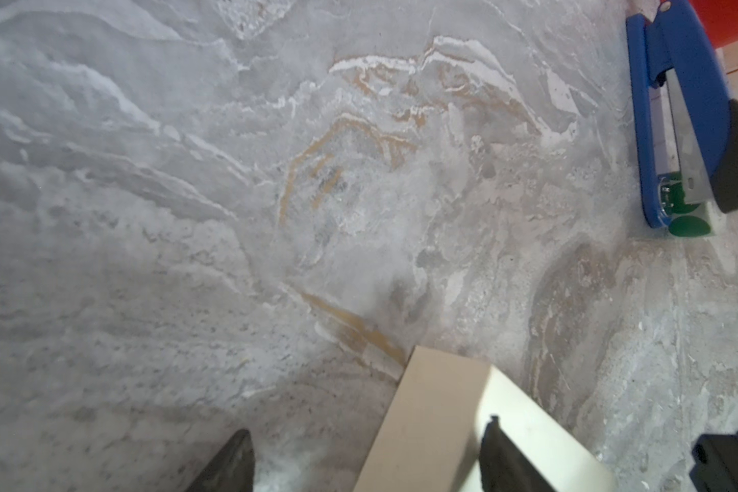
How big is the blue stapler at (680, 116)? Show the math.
Physical size ≈ 13.5 cm
Opposite edges: (648, 20), (710, 203)
Size in the image = √((710 − 648)² + (203 − 20)²) = 193 px
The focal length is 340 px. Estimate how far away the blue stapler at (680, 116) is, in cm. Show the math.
Depth = focal length × physical size / size in the image = 340 × 13.5 / 193 = 23.8 cm
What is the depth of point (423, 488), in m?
0.094
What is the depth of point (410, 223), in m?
0.136
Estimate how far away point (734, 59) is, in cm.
46.8
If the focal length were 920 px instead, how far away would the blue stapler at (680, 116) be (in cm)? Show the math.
Depth = focal length × physical size / size in the image = 920 × 13.5 / 193 = 64.4 cm
